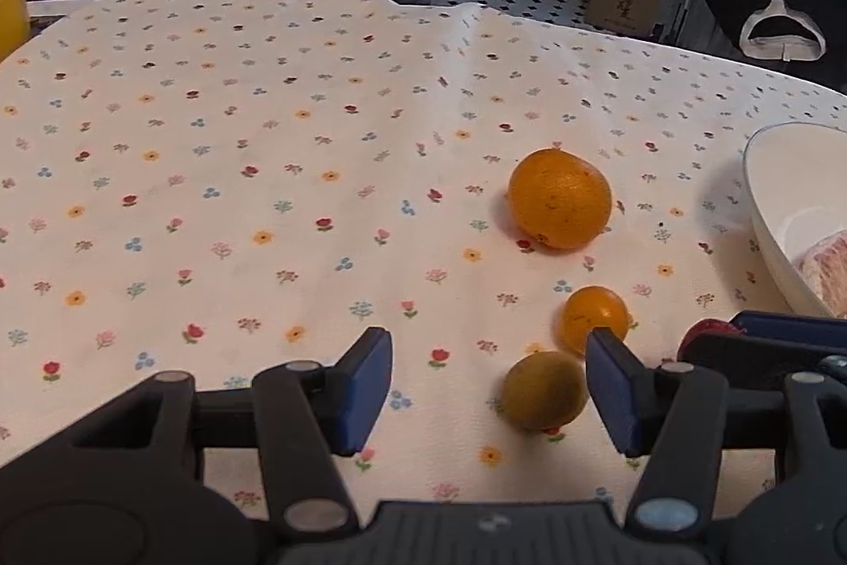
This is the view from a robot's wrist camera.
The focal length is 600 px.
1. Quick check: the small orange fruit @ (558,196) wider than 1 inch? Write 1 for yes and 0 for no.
1
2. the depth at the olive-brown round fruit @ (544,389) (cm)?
The olive-brown round fruit @ (544,389) sits about 18.1 centimetres away.
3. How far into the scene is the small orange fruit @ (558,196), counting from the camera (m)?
The small orange fruit @ (558,196) sits about 0.238 metres away.
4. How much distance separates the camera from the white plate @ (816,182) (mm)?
Roughly 313 millimetres.
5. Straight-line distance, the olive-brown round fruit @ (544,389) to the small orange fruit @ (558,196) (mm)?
Around 84 millimetres.
